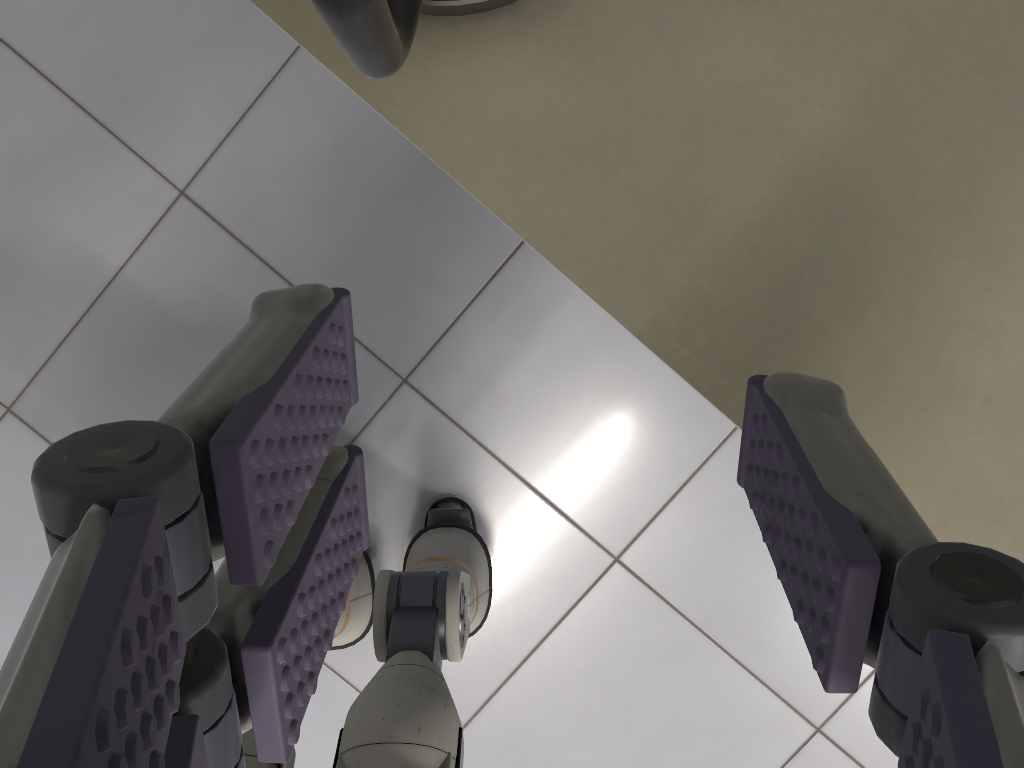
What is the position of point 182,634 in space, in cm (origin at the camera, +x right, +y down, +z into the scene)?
(-3.2, 2.4, 9.3)

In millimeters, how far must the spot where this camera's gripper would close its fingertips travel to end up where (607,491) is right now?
1265

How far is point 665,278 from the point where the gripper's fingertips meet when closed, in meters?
0.377

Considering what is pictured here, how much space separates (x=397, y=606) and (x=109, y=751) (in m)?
0.917

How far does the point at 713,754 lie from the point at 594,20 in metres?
1.236

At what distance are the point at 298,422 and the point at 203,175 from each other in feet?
4.286

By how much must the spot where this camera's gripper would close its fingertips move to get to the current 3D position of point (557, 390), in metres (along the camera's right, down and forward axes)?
(0.060, -0.004, 1.230)

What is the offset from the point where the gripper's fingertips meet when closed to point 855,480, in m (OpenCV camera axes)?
(0.035, -0.002, -0.020)

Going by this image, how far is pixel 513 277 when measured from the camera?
4.400 ft

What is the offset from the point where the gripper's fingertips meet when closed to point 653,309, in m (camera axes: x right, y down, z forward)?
(0.068, -0.052, 0.366)

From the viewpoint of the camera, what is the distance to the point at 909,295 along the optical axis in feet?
1.628

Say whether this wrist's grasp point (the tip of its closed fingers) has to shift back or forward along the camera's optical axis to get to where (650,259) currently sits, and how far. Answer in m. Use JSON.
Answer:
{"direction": "forward", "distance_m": 0.362}

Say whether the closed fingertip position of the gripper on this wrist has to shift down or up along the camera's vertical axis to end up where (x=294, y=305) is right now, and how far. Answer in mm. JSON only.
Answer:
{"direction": "up", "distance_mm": 24}

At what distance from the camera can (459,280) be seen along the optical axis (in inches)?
52.84

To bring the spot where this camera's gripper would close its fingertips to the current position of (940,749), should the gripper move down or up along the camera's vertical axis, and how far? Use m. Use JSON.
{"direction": "down", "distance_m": 0.018}

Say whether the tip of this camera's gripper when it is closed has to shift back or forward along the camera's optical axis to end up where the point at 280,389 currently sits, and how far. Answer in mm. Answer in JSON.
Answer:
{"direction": "back", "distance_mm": 24}

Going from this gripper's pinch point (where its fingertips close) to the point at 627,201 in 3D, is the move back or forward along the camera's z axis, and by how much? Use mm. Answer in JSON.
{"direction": "forward", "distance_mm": 358}

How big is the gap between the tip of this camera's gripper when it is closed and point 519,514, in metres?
1.267

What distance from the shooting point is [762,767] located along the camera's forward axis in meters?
1.438

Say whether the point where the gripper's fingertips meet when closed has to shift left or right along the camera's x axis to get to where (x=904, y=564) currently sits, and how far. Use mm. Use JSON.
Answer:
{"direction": "right", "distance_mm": 35}
